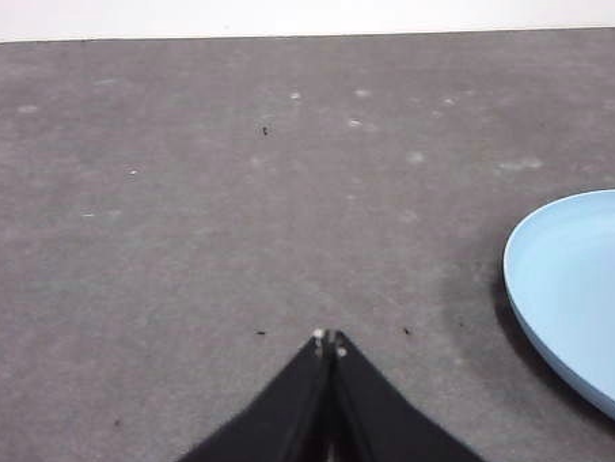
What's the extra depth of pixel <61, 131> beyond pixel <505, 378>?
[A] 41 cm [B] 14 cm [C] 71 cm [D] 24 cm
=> D
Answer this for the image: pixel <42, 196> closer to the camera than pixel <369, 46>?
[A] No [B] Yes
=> B
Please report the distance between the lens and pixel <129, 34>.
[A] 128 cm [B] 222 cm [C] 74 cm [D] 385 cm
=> C
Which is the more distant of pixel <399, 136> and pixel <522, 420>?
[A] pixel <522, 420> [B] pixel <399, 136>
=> B
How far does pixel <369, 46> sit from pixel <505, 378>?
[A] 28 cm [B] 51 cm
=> B
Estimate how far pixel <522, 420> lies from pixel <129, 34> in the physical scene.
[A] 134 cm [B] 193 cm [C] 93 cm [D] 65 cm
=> D
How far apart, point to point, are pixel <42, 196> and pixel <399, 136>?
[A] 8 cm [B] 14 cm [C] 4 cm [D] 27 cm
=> D
